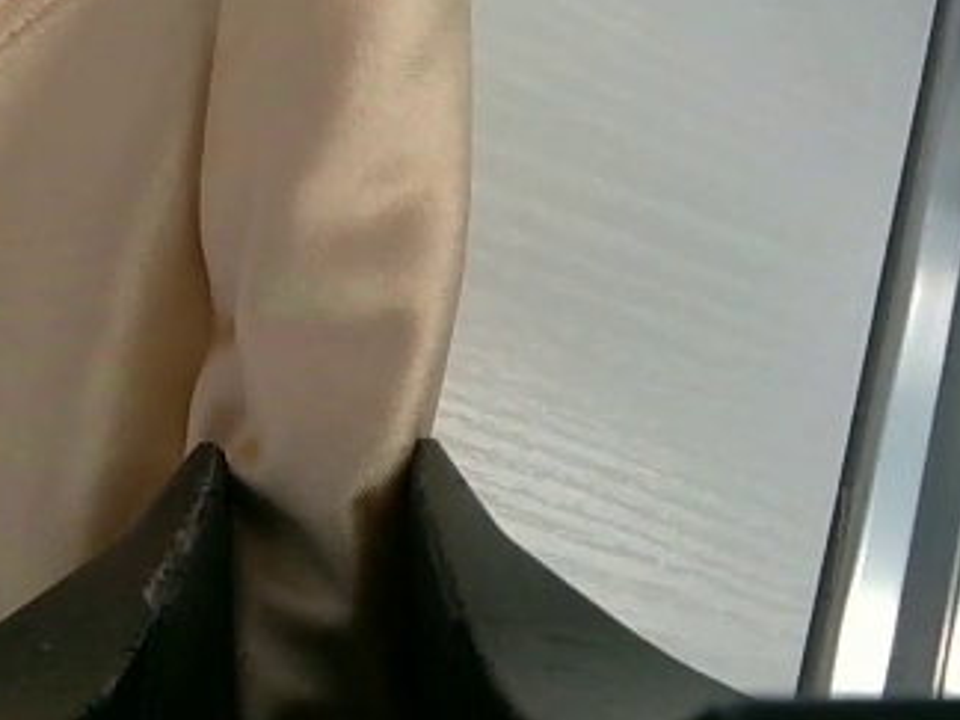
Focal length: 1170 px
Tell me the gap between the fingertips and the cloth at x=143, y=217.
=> 4.5 cm.
